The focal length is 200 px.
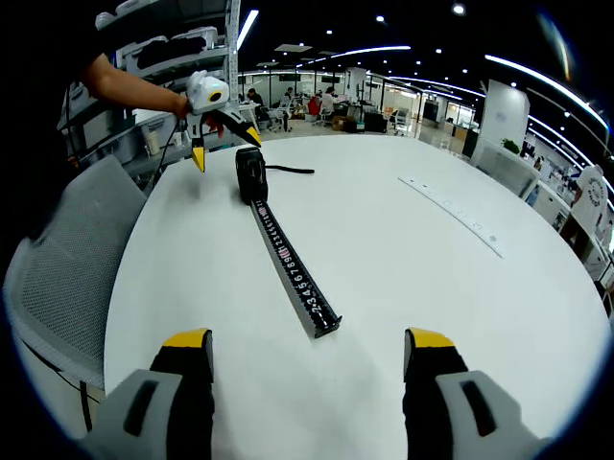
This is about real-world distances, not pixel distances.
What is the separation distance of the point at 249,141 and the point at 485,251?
482mm

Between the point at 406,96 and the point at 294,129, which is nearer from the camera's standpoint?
the point at 294,129

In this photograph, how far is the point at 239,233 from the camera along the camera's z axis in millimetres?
268

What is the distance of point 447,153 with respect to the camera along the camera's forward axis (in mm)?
750

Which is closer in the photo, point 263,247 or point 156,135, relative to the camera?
point 263,247

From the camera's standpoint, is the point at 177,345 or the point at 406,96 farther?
the point at 406,96

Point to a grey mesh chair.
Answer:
(58, 278)

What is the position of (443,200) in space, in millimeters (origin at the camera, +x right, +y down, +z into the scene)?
(284, -79, 364)

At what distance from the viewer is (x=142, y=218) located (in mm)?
298

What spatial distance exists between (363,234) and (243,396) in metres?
0.236

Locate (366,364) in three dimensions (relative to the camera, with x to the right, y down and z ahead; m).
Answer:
(0.047, 0.106, 0.142)

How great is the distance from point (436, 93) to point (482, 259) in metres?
7.227

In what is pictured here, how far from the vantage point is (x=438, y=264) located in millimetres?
229

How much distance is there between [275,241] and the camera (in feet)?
0.792

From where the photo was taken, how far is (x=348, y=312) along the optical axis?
182 millimetres

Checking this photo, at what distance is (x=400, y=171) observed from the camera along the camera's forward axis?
1.555 ft

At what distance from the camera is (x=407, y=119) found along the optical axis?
472.8 cm

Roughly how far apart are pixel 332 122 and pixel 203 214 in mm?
4985
